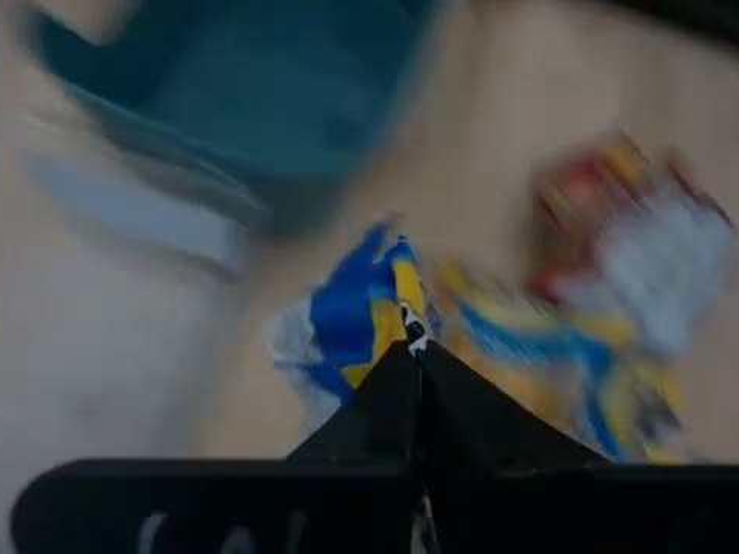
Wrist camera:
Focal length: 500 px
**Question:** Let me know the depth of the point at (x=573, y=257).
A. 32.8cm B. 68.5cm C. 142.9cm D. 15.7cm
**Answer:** A.

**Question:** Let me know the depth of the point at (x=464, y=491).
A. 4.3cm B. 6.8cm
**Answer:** B.

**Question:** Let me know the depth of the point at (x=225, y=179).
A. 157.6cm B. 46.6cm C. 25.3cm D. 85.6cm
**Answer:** C.

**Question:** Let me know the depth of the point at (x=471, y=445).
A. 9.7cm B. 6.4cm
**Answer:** B.

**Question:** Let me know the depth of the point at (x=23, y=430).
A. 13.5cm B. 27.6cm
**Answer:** B.

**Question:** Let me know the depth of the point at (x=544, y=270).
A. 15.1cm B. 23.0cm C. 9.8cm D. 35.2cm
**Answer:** D.

